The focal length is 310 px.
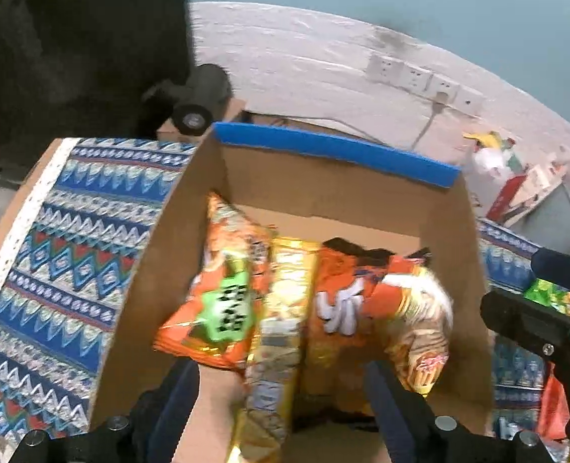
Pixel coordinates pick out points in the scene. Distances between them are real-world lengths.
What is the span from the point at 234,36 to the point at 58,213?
683mm

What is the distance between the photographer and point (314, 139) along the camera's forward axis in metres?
0.251

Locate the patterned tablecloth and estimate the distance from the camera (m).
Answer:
(46,264), 0.285 m

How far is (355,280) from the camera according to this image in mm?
211

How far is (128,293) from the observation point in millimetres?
165

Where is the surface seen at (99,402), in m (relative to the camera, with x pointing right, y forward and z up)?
(-0.105, 0.129, -0.091)

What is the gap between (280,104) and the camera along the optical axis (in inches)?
35.95

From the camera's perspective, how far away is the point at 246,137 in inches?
10.39

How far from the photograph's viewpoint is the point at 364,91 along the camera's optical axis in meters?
0.804

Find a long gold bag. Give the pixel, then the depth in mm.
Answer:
(272,369), 214 mm

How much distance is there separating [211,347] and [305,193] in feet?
0.565

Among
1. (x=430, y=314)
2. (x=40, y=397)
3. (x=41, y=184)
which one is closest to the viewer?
(x=430, y=314)

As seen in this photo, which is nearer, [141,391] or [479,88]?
[141,391]

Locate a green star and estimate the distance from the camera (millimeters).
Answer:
(222,314), 224 millimeters

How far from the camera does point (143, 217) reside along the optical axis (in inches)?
13.05

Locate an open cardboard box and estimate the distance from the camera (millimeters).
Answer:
(227, 184), 316 millimeters

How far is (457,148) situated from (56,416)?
3.621 ft

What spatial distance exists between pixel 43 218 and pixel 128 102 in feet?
1.339

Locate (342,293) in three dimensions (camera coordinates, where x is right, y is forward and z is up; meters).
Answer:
(0.040, 0.210, -0.043)

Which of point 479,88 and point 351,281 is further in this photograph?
point 479,88

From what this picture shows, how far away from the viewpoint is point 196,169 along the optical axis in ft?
0.800
